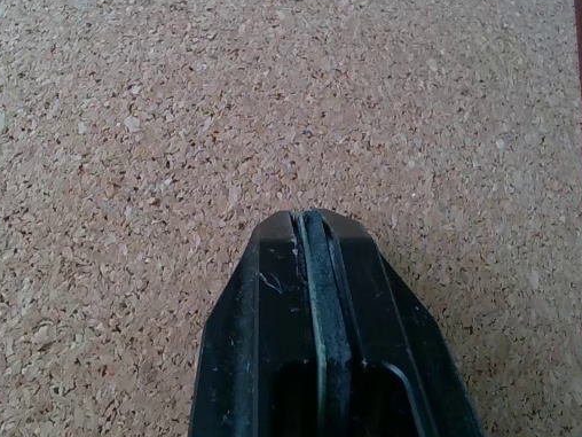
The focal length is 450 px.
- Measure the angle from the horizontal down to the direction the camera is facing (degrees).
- about 67 deg
